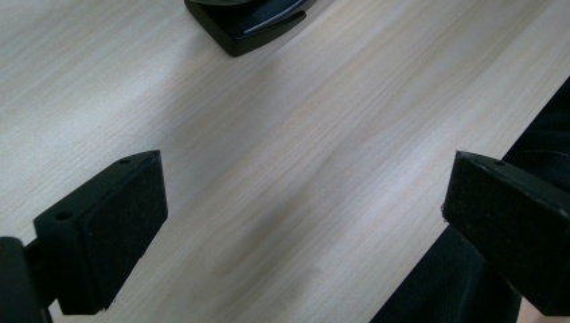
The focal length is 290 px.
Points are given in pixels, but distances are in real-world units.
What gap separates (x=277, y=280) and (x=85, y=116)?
0.125 meters

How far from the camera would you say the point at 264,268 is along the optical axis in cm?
14.4

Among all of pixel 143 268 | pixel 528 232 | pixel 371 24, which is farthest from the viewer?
pixel 371 24

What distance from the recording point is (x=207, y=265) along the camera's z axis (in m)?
0.140

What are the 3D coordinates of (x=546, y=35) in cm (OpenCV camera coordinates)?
(18.0, -8.7, 20.0)

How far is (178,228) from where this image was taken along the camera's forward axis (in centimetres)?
14.1

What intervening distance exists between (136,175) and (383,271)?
0.131 m

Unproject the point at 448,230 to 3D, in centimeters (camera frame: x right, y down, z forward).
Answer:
(9.2, 3.9, 16.4)

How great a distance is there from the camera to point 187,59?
0.156 m

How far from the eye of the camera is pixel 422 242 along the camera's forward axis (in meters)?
0.160

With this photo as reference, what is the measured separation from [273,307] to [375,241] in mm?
63

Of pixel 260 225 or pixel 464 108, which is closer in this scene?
pixel 260 225

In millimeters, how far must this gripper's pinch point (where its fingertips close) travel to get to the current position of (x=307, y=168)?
45

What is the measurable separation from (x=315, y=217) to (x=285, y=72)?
82 millimetres

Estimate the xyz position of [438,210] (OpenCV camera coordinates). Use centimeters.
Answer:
(8.7, 2.8, 16.5)

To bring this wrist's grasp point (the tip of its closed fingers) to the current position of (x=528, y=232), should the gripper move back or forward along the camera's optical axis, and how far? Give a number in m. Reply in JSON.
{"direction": "back", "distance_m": 0.045}

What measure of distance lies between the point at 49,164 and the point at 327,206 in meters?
0.137

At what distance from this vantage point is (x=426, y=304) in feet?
0.515

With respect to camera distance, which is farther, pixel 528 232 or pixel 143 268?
pixel 143 268

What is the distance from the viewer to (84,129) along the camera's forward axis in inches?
5.58

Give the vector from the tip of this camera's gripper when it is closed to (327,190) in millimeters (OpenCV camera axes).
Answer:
(13, 13, 45)

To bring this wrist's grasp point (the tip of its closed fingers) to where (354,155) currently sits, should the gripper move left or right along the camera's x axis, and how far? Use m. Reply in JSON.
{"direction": "right", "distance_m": 0.029}

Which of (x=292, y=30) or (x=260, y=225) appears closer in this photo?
(x=260, y=225)

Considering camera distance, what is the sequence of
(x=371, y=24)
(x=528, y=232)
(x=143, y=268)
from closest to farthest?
(x=528, y=232) → (x=143, y=268) → (x=371, y=24)

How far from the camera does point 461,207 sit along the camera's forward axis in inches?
3.42

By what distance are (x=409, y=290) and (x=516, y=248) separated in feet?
0.325

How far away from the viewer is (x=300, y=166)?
15.6 centimetres
